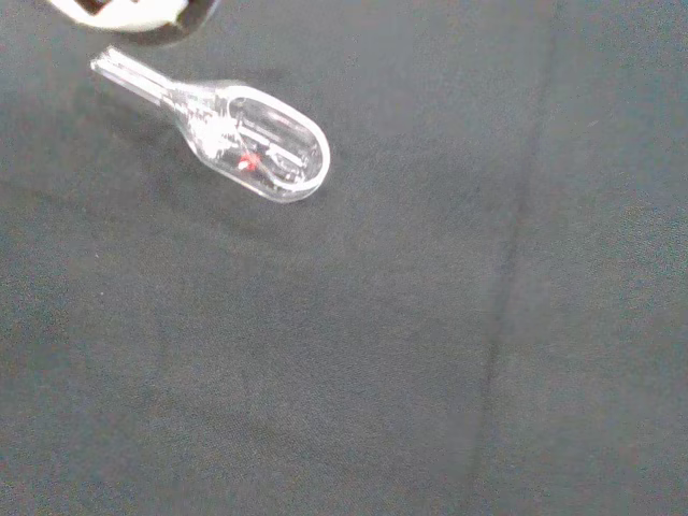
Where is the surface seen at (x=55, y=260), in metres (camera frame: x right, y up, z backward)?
(-0.108, -0.001, -0.246)

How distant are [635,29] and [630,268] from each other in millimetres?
153

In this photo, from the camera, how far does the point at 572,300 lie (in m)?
0.281

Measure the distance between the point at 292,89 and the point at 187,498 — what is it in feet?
0.590

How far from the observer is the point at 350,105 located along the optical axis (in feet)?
0.999

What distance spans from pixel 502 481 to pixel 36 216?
200 mm

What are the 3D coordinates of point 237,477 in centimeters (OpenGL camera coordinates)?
(-3.7, -7.5, -22.5)

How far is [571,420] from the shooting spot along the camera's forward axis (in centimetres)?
25.7

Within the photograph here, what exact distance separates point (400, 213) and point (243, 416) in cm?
10.9

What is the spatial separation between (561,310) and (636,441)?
2.28 inches

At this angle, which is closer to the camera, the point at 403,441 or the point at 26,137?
the point at 403,441

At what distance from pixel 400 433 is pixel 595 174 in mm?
161

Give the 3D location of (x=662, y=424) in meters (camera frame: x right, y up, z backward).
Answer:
(0.126, -0.066, -0.264)

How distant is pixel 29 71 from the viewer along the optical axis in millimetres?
280

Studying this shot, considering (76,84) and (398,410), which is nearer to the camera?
(398,410)

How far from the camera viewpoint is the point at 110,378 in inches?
9.09

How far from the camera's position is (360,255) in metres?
0.271

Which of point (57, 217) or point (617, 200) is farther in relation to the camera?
point (617, 200)

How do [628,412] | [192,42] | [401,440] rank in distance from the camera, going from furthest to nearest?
[192,42]
[628,412]
[401,440]

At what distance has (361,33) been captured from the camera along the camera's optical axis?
325 mm

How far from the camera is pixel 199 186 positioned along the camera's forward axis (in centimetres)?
27.1

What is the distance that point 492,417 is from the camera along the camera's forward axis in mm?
251

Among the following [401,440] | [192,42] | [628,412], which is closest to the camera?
[401,440]
